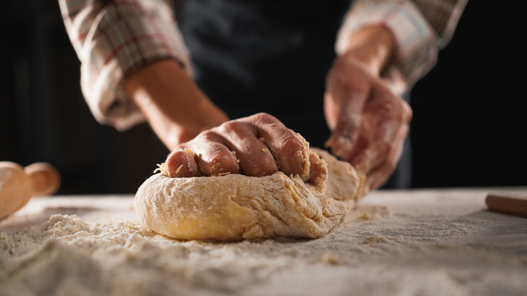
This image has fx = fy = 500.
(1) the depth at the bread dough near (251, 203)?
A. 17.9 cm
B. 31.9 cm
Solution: B.
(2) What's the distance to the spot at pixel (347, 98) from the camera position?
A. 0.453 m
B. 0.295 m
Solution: A.
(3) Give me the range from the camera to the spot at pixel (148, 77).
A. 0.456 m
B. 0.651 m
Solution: A.
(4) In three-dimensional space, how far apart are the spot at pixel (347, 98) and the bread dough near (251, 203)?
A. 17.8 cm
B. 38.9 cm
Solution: A.
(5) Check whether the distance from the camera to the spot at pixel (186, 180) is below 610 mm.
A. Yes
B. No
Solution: A.
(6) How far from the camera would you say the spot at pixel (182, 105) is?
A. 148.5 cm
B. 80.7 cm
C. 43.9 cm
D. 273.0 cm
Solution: C.
